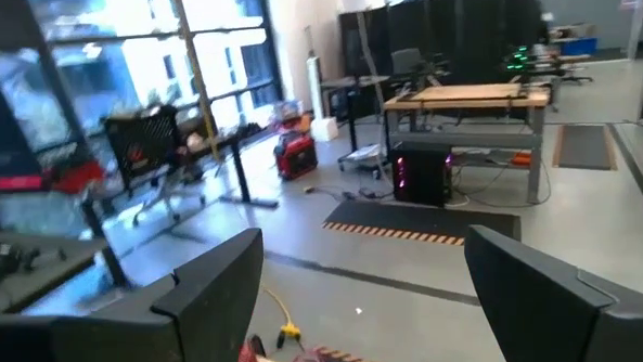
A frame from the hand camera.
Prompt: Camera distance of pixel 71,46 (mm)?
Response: I'd estimate 3328 mm.

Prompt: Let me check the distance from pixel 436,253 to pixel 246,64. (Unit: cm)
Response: ~381 cm

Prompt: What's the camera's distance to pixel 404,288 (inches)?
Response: Around 82 in.

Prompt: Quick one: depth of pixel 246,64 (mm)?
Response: The depth is 4929 mm.

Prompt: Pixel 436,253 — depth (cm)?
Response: The depth is 233 cm.

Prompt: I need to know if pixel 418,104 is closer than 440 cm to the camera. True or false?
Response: true

